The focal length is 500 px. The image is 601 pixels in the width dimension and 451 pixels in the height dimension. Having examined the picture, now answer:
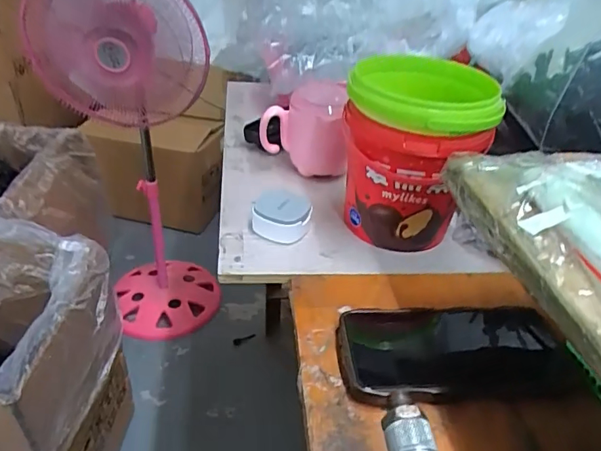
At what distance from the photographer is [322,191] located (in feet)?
1.854

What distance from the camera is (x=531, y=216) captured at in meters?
0.286

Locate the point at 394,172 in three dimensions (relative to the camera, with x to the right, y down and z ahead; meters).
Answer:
(0.082, -0.046, 0.433)

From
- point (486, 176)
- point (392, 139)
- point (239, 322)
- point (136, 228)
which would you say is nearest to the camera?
point (486, 176)

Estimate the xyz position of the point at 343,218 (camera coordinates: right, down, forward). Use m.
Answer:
(0.044, -0.007, 0.517)

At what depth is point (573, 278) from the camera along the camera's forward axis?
0.818 feet

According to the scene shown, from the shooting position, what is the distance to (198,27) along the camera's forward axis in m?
0.909

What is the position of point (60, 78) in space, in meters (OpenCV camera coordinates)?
(-0.503, -0.308, 1.048)

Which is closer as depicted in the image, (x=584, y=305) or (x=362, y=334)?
(x=584, y=305)

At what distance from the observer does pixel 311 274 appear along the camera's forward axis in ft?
1.485

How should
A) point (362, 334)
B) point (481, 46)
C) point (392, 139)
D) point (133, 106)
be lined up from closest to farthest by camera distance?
point (392, 139) → point (362, 334) → point (481, 46) → point (133, 106)

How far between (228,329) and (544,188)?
1.130 meters

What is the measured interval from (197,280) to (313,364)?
1.134 metres

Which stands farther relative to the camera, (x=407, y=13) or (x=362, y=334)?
(x=407, y=13)

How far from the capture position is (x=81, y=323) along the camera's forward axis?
0.747 metres

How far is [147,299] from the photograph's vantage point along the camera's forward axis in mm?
1359

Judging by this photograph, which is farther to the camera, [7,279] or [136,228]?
[136,228]

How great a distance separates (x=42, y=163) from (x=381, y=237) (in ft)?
3.064

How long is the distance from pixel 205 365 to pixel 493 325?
85.6cm

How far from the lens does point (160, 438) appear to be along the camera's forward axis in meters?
1.114

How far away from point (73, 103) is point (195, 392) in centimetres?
71.4

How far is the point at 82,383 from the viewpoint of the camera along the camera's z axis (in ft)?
2.486

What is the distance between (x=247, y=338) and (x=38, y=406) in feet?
2.214
